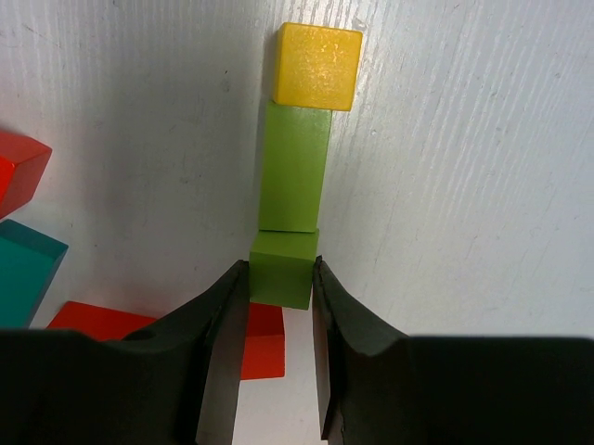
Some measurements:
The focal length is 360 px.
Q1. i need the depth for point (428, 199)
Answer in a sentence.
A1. Point (428, 199) is at a depth of 6.5 inches.

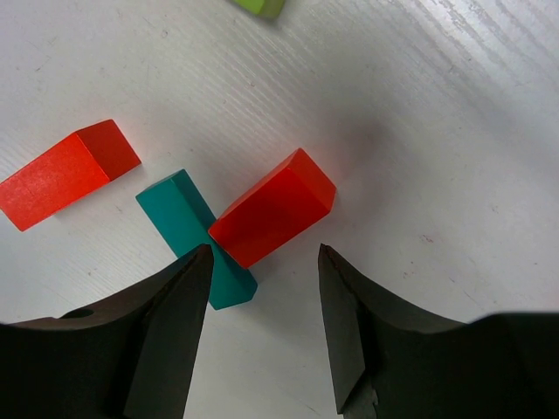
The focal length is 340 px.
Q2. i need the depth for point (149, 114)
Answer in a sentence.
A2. Point (149, 114) is at a depth of 6.2 inches.

